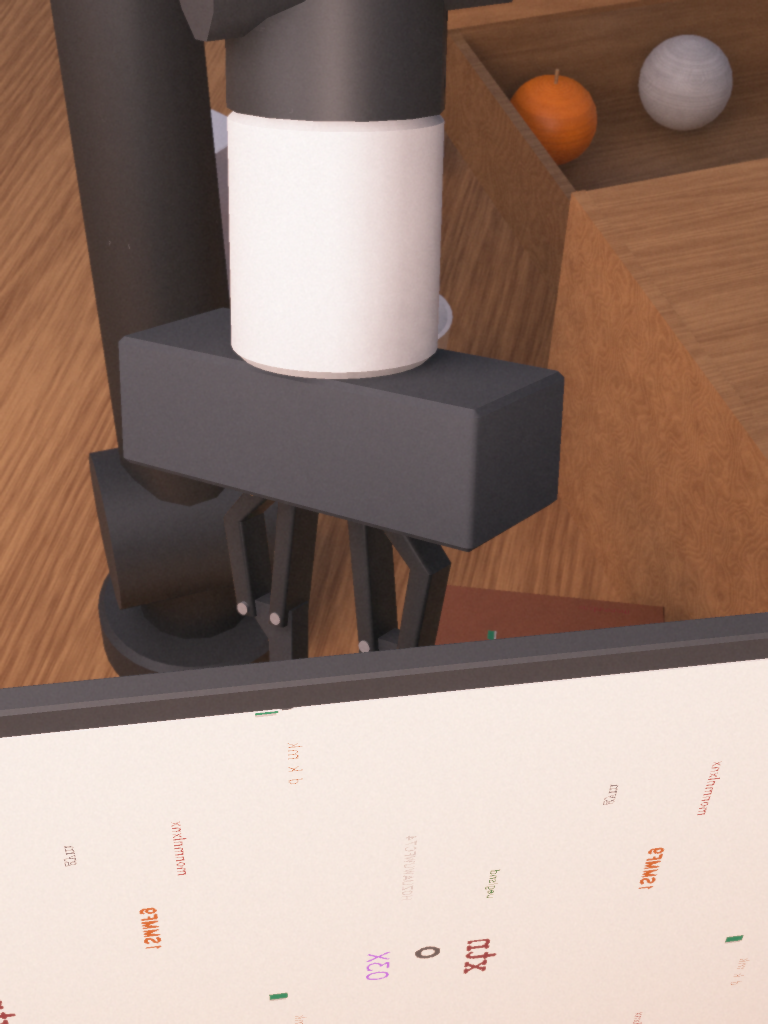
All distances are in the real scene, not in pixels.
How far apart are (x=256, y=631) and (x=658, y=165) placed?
46.5cm

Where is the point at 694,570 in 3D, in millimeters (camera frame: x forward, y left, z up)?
(877, -173, -33)

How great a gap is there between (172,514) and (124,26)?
26.0 centimetres

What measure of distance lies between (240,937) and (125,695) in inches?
4.50

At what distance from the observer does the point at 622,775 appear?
1.348 feet

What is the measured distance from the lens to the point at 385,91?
1.528 feet

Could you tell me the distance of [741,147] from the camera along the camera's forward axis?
45.01 inches

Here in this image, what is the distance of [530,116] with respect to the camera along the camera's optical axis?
108.1 centimetres

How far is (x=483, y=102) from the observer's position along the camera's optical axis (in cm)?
106.7

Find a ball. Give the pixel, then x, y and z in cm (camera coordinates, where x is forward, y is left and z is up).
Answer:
(685, 82), at (110.7, -21.2, 30.2)

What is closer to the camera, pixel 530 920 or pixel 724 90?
pixel 530 920

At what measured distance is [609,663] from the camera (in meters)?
0.376

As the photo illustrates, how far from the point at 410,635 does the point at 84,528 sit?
0.528 metres

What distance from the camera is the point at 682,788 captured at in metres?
0.420

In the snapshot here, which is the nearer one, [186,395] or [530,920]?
[530,920]

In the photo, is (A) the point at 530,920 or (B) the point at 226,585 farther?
(B) the point at 226,585

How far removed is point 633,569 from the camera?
3.147 feet

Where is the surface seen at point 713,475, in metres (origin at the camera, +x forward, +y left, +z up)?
(0.829, -0.174, 0.019)
